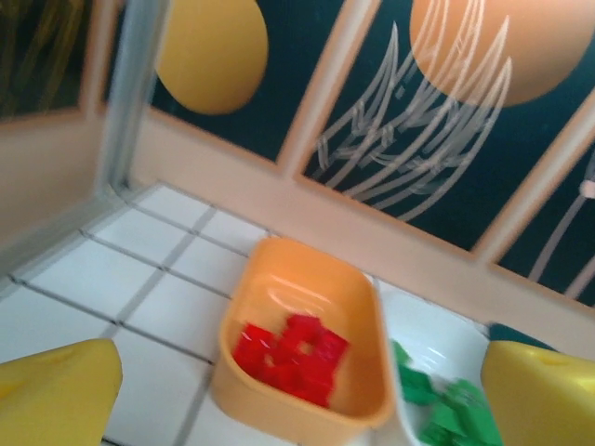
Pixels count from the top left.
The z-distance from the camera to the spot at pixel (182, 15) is 50.6 cm.
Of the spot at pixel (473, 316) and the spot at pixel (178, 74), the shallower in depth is the spot at pixel (178, 74).
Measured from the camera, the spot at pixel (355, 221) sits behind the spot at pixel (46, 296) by 26.1 cm.
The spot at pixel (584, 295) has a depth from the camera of 60.5 cm.
